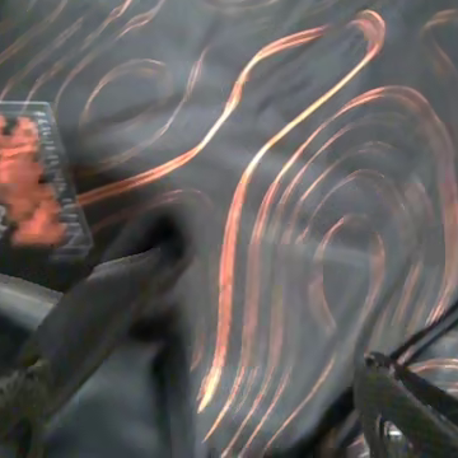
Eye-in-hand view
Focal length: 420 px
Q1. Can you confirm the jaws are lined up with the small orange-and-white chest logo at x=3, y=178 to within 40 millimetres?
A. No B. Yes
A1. A. No

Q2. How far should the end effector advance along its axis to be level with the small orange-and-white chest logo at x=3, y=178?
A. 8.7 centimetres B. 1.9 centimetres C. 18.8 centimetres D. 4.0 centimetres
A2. A. 8.7 centimetres

